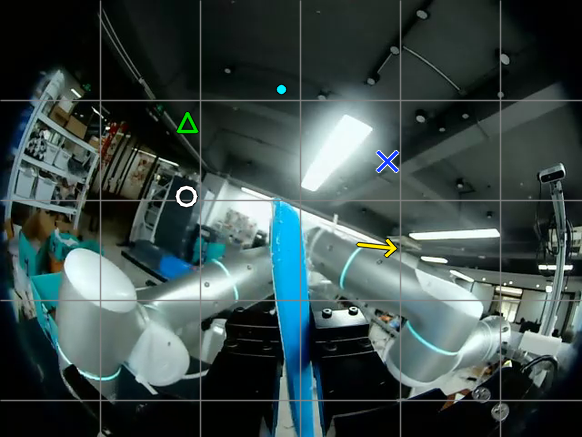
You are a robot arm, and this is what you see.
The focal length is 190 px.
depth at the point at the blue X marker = 8 feet.
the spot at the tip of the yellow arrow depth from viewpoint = 16 feet.
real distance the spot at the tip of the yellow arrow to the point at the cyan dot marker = 15 feet.
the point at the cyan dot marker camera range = 7 feet.
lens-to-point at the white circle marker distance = 5 feet.
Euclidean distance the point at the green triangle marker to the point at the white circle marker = 7 feet.
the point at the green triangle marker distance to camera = 9 feet.
